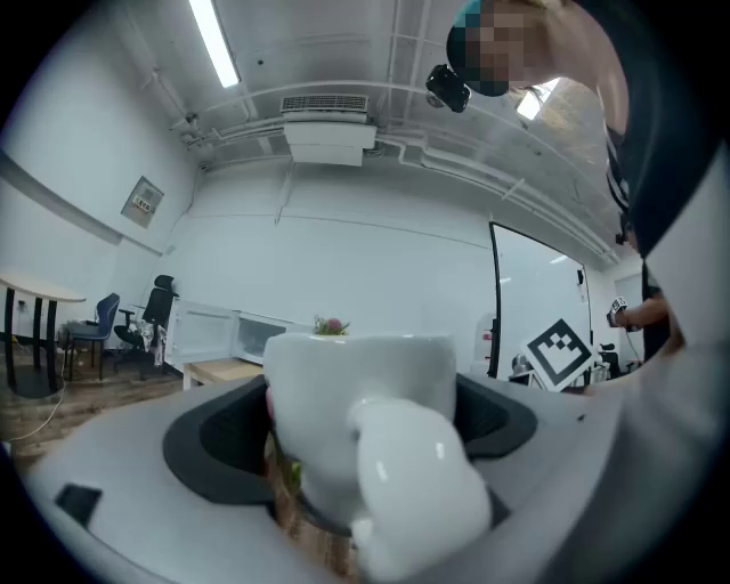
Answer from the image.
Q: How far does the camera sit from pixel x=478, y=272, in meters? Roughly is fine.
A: Estimated at 1.8 m.
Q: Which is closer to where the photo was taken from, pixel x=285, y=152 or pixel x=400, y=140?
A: Pixel x=400, y=140, by the look of it.
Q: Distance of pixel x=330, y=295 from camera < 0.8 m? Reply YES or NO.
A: NO
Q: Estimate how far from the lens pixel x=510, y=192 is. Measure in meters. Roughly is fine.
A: Estimated at 1.6 m.
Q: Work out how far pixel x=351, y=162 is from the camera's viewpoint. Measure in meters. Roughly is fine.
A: Somewhere near 1.8 m.
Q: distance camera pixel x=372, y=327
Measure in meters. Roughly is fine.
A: Roughly 1.6 m from the viewpoint.
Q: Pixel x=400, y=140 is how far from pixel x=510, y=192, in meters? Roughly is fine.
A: Around 1.5 m, point to point.
